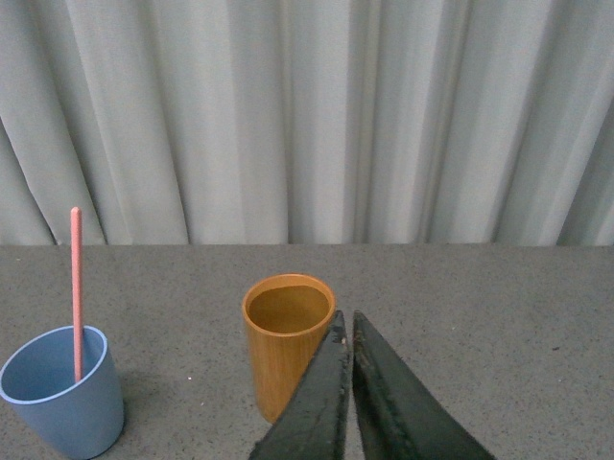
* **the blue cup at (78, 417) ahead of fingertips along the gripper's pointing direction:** 11.3 centimetres
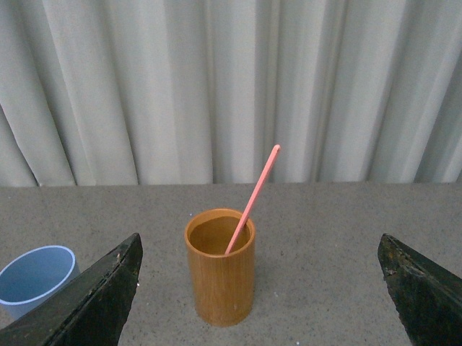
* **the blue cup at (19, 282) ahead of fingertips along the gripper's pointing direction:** 13.3 centimetres
